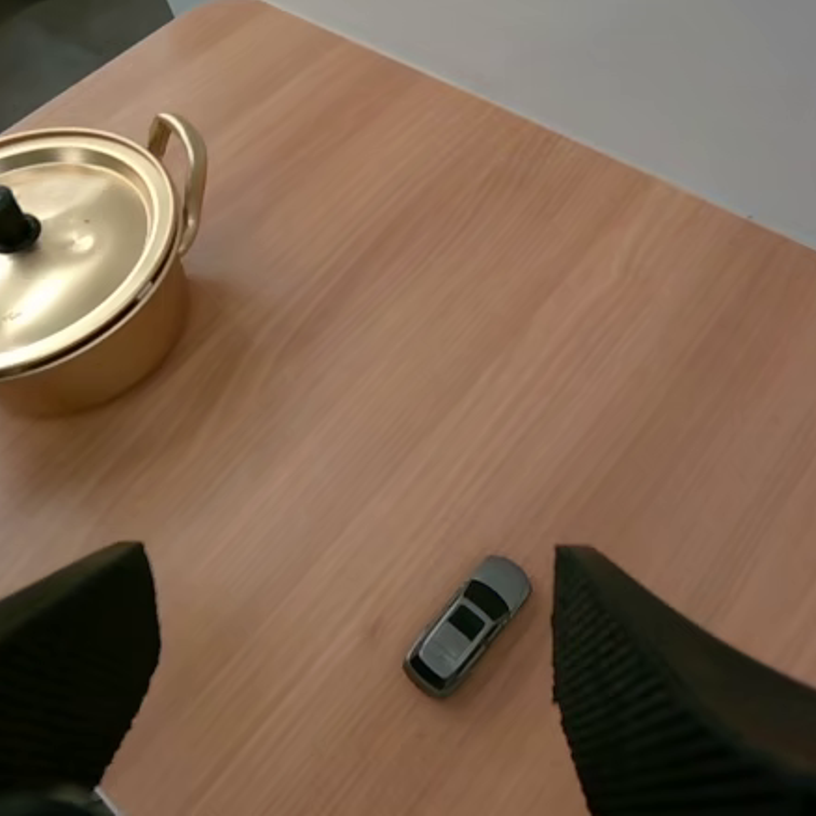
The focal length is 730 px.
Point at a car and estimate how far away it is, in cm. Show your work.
Pixel: (487, 602)
Endpoints: (418, 687), (516, 565)
Size in pixels = √((516 − 418)² + (687 − 565)²) = 156 px
Actual size ≈ 6.7 cm
Distance = focal length × actual size ÷ size in pixels = 730 × 6.7 ÷ 156 = 31.4 cm
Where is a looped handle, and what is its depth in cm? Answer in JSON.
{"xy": [166, 125], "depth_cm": 39.9}
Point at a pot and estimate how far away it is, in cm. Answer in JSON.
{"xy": [17, 276], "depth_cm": 36.3}
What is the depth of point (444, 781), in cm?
29.5
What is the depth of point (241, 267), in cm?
45.1
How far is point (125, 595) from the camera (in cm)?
10.5
